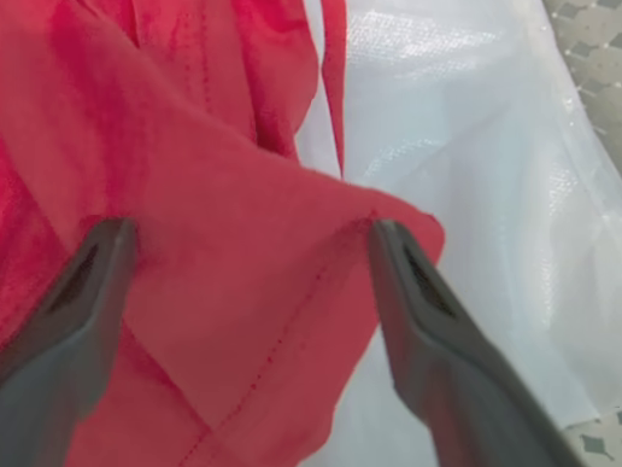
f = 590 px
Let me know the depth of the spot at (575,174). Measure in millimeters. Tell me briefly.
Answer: In this image, the depth of the spot at (575,174) is roughly 192 mm.
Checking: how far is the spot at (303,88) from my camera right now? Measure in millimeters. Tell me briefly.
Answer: The spot at (303,88) appears at a camera distance of 149 mm.
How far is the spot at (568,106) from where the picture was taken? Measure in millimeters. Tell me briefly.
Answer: The z-distance from the camera to the spot at (568,106) is 194 mm.
